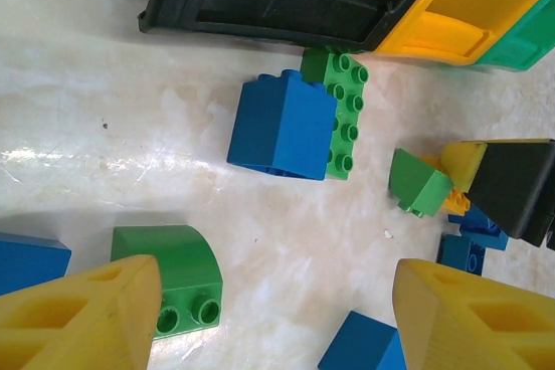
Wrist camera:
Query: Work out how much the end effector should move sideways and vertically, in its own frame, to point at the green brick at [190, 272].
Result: 0.030 meters to the left, 0.033 meters down
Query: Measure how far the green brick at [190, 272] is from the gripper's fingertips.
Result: roughly 0.055 meters
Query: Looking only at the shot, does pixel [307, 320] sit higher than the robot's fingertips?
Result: no
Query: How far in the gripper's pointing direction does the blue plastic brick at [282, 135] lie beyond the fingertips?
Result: roughly 0.074 meters
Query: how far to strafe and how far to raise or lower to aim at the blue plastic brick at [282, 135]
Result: 0.002 meters to the right, 0.001 meters up
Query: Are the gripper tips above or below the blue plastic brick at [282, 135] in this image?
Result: below
